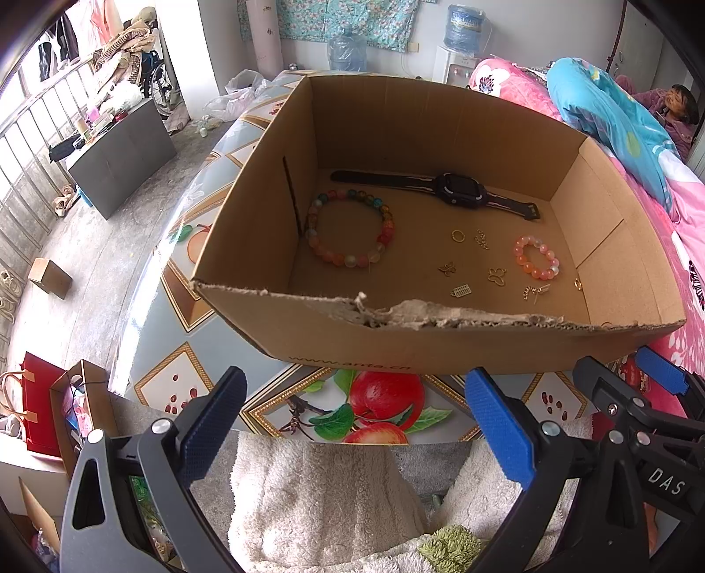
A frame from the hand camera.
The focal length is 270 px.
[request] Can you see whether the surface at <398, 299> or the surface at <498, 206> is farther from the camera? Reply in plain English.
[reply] The surface at <498, 206> is the farther one.
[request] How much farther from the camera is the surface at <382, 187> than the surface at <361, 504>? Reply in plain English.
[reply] Roughly 6.6 centimetres.
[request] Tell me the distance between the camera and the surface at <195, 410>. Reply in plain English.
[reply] I'd estimate 7.5 centimetres.
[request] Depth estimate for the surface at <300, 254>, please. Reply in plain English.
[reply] The surface at <300, 254> sits about 22.4 centimetres away.
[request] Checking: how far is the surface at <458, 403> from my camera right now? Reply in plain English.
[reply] It's 17.1 centimetres away.
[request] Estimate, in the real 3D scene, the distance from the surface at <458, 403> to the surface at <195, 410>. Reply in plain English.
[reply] 16.4 centimetres or so.
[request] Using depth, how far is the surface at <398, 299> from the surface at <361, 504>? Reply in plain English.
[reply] Just about 18.8 centimetres.
